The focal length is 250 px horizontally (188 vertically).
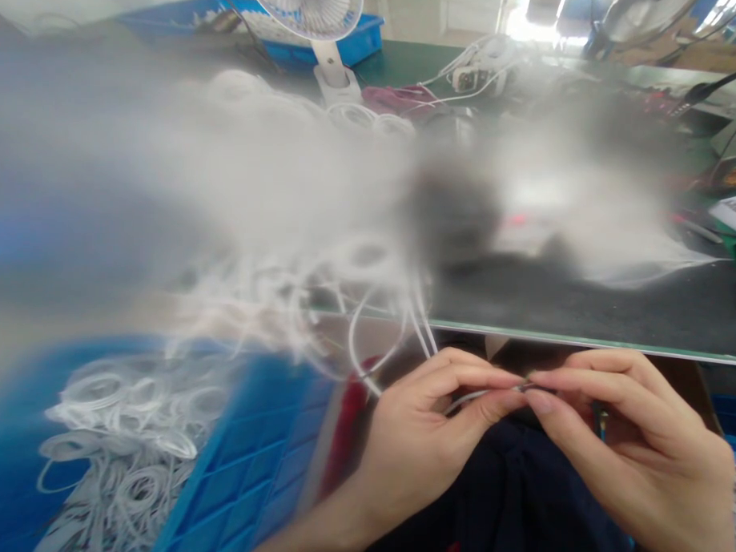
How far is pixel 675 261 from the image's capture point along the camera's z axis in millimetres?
228

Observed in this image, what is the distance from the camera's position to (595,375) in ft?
0.337

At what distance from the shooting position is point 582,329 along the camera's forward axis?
23.3 centimetres

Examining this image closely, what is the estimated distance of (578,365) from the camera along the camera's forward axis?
0.123m

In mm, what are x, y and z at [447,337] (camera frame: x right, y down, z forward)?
(148, 156, 460)

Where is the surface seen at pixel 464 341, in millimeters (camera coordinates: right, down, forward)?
(181, 168, 454)

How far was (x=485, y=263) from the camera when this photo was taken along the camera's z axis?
0.301 metres

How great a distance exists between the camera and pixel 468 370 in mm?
157

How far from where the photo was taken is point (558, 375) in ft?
0.377

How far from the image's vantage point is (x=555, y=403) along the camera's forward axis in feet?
0.369

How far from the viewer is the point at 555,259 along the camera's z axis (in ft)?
0.905

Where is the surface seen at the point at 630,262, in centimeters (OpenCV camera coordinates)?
(34.4, -2.5, 24.6)
